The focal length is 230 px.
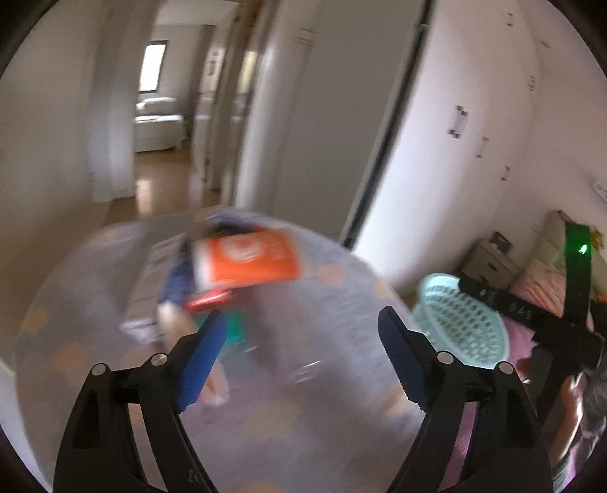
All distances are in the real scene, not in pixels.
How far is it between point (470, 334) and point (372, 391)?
1.436 feet

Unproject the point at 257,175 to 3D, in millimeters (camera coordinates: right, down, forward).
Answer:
(-225, -363, 1075)

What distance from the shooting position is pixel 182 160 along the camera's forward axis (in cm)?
275.7

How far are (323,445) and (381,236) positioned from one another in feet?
2.41

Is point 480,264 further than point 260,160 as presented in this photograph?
Yes

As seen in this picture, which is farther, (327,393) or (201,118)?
(201,118)

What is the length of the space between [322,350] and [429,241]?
111.2 centimetres

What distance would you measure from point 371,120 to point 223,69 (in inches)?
74.92

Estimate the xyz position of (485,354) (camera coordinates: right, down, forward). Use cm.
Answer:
(43.0, 24.8, 38.9)

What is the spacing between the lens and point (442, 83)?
1.601 ft

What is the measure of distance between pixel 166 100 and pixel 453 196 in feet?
14.99

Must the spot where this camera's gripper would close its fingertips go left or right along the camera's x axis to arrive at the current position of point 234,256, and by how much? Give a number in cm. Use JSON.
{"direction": "left", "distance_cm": 6.9}

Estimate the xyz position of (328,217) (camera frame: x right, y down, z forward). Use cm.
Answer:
(8.7, -11.8, 82.8)

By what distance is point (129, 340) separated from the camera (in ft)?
0.63

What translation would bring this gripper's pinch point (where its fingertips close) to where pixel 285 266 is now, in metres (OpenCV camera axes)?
(-0.019, -0.018, 0.110)

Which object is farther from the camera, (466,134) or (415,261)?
(415,261)

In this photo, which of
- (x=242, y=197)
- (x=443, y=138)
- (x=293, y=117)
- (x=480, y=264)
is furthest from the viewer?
(x=480, y=264)

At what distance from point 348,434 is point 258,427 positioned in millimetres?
93

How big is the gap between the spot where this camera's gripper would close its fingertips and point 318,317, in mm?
178

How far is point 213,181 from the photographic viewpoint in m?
2.20

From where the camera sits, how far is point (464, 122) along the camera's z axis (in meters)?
0.66

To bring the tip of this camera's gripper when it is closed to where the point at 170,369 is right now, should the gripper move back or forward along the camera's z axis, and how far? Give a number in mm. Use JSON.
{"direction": "back", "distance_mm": 65}

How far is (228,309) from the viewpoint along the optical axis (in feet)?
0.89

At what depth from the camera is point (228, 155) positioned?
113.2 centimetres

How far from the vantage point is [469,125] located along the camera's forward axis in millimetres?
699

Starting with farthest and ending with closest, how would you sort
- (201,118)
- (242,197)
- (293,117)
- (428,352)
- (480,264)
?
(201,118) → (480,264) → (242,197) → (293,117) → (428,352)

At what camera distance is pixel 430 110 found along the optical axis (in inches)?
21.19
